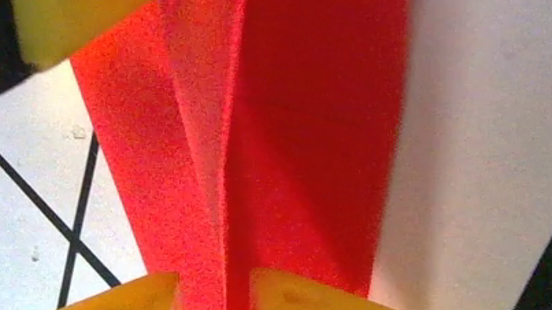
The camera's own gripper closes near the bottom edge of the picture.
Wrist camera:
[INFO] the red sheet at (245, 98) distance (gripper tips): 0.04 m
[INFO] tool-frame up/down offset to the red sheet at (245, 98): up by 0.03 m
